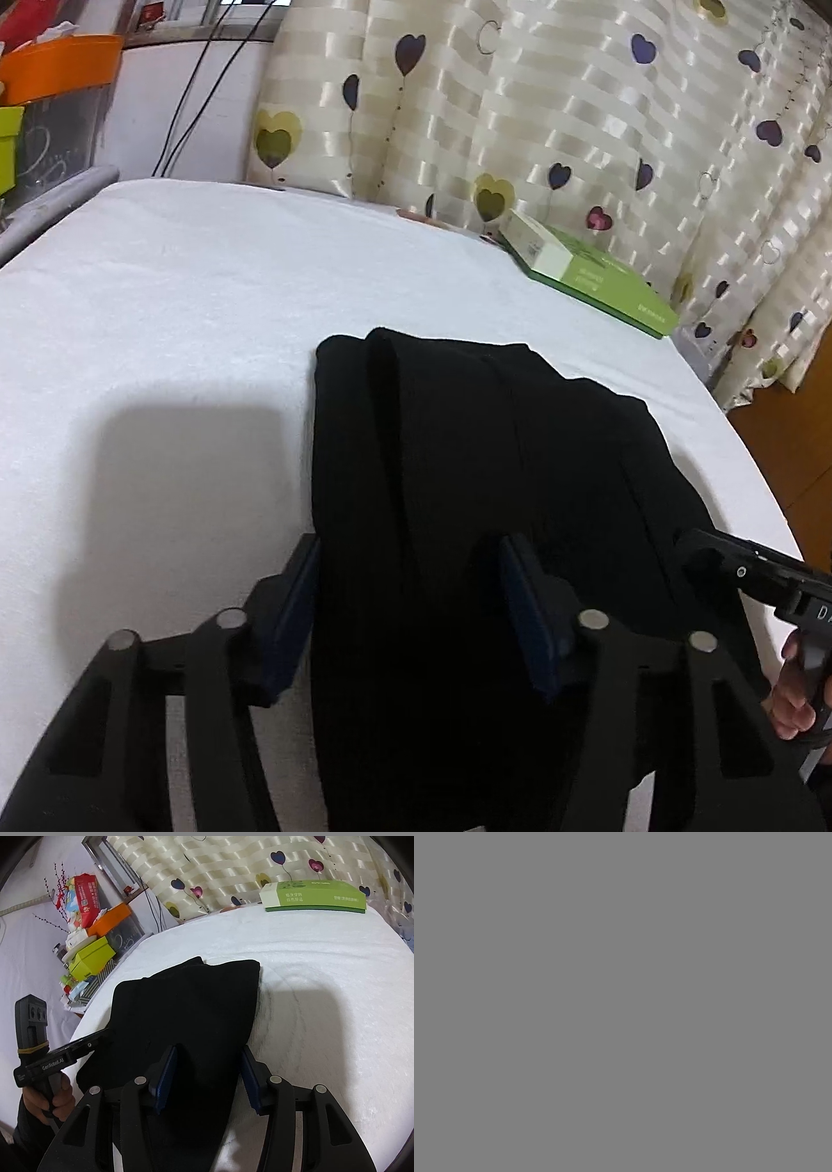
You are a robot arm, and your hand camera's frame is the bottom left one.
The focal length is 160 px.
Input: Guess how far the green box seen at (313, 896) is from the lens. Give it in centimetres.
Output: 19.2
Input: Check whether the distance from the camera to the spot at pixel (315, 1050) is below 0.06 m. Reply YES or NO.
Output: NO
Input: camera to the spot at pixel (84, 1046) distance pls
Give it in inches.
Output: 5.8
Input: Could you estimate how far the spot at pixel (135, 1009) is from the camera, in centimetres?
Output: 18.8
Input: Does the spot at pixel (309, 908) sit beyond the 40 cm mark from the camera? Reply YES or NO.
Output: NO
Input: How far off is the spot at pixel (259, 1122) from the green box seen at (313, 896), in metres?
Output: 0.355
